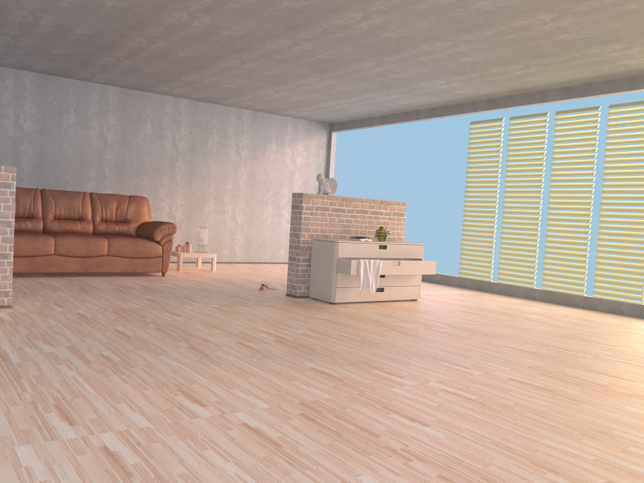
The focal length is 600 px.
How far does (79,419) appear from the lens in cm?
227

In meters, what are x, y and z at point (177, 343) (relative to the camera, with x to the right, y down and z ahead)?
(-0.89, 0.62, 3.65)

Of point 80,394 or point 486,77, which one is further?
point 486,77

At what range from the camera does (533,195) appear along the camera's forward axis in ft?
23.6

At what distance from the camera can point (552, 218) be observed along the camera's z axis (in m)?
6.94

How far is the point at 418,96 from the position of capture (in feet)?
25.6

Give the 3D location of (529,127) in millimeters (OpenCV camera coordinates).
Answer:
(2503, -1373, 7234)

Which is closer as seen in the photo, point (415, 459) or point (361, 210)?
point (415, 459)

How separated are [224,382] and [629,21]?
4.09m

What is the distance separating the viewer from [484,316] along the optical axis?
5565mm

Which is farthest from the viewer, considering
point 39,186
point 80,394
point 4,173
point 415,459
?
point 39,186

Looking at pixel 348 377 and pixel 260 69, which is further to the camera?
pixel 260 69

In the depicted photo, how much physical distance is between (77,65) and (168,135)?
72.5 inches

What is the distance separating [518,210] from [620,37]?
8.88 feet

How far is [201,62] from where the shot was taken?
672 cm

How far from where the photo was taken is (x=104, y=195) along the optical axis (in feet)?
24.6

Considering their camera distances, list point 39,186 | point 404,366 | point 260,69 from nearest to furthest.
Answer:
point 404,366, point 260,69, point 39,186

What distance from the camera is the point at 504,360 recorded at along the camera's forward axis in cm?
373

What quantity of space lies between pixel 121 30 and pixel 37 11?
732mm

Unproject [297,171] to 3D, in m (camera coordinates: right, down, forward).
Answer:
(-0.43, -1.19, 10.22)

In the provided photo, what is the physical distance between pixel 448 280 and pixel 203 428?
249 inches

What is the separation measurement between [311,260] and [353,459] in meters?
3.99

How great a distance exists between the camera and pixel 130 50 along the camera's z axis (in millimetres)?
6383
